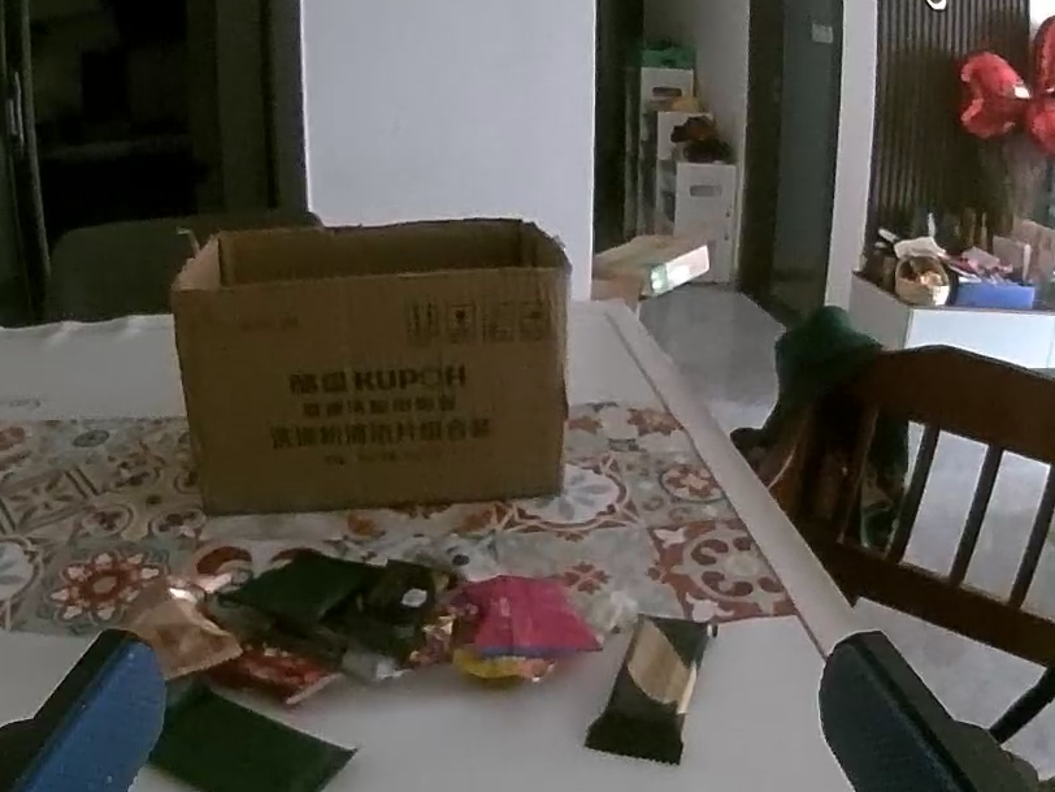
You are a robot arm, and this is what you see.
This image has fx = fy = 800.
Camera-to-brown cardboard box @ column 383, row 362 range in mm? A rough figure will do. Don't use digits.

Four hundred fifty-nine millimetres.

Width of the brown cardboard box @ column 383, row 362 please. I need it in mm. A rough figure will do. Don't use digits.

Two hundred twenty-seven millimetres.

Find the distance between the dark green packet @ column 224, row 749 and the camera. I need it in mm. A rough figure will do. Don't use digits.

Three hundred millimetres.

